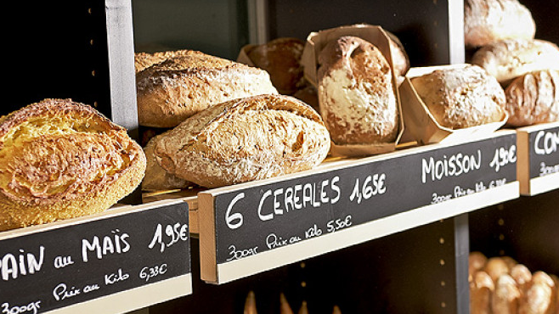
The segment joining pixel [289, 154] and the bread with flour dusting at pixel [357, 92] has a length of 0.20 m.
The distance between the lens and the bread with flour dusting at pixel [357, 92] is 1.39 m.
Between pixel [439, 24] and the brown crusty bread at pixel [245, 142], the one more in the foreground is the brown crusty bread at pixel [245, 142].
